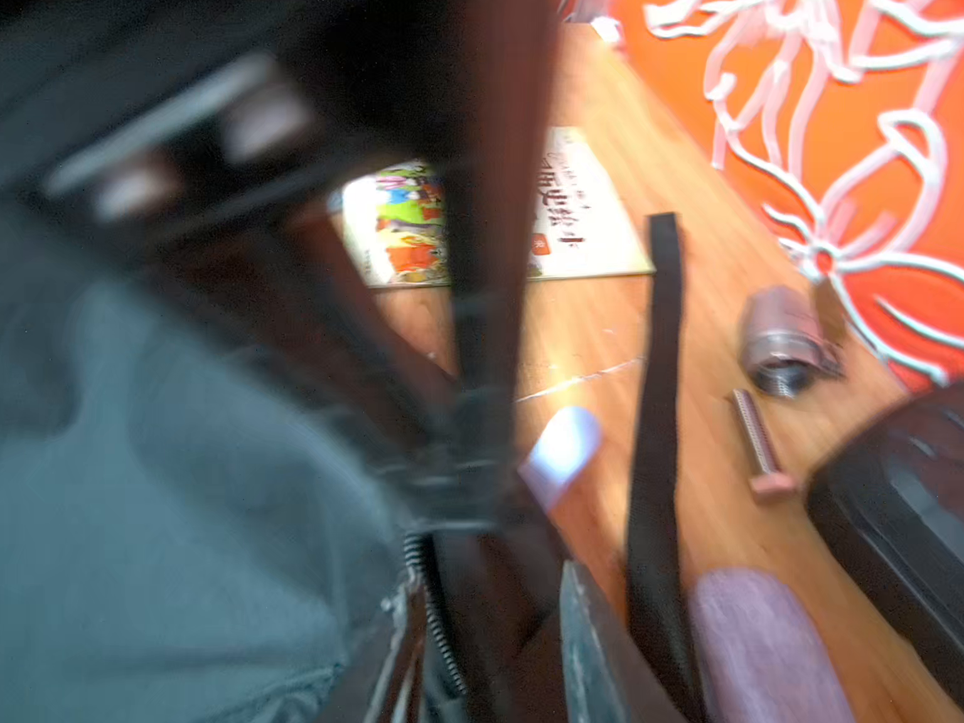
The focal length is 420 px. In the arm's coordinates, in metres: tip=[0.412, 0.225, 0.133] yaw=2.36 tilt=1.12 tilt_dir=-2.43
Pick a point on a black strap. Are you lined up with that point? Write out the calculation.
Black strap: at (659, 626)
Spot straight below the gripper: (451, 638)
Error right in the image ≈ 0.093 m
Error up in the image ≈ 0.002 m
Image right, in the arm's axes = (cos(yaw), sin(yaw)) = (cos(2.36), sin(2.36)) = (-0.710, 0.704)
Image up, in the arm's axes = (-sin(yaw), cos(yaw)) = (-0.704, -0.710)
Move = error right · image right + error up · image up = 0.093 · (-0.710, 0.704) + 0.002 · (-0.704, -0.710) = (-0.067, 0.064) m
New position = tip + move = (0.412, 0.225) + (-0.067, 0.064) = (0.345, 0.289) m
Length of the move = √((-0.067)² + 0.064²) = 0.093 m
Lined up (within 0.02 m)? 0.093 ≥ 0.02, so no
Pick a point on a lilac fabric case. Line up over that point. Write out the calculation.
Lilac fabric case: at (764, 658)
Spot straight below the gripper: (451, 638)
Error right in the image ≈ 0.122 m
Error up in the image ≈ -0.010 m
Image right, in the arm's axes = (cos(yaw), sin(yaw)) = (cos(2.36), sin(2.36)) = (-0.710, 0.704)
Image up, in the arm's axes = (-sin(yaw), cos(yaw)) = (-0.704, -0.710)
Move = error right · image right + error up · image up = 0.122 · (-0.710, 0.704) + (-0.010) · (-0.704, -0.710) = (-0.080, 0.093) m
New position = tip + move = (0.412, 0.225) + (-0.080, 0.093) = (0.332, 0.318) m
Length of the move = √((-0.080)² + 0.093²) = 0.123 m
Lined up before the move (within 0.02 m)? 0.123 ≥ 0.02, so no
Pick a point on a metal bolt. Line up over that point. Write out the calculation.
Metal bolt: at (772, 482)
Spot straight below the gripper: (451, 638)
Error right in the image ≈ 0.171 m
Error up in the image ≈ 0.065 m
Image right, in the arm's axes = (cos(yaw), sin(yaw)) = (cos(2.36), sin(2.36)) = (-0.710, 0.704)
Image up, in the arm's axes = (-sin(yaw), cos(yaw)) = (-0.704, -0.710)
Move = error right · image right + error up · image up = 0.171 · (-0.710, 0.704) + 0.065 · (-0.704, -0.710) = (-0.167, 0.074) m
New position = tip + move = (0.412, 0.225) + (-0.167, 0.074) = (0.245, 0.299) m
Length of the move = √((-0.167)² + 0.074²) = 0.183 m
Lined up before the move (within 0.02 m)? 0.183 ≥ 0.02, so no
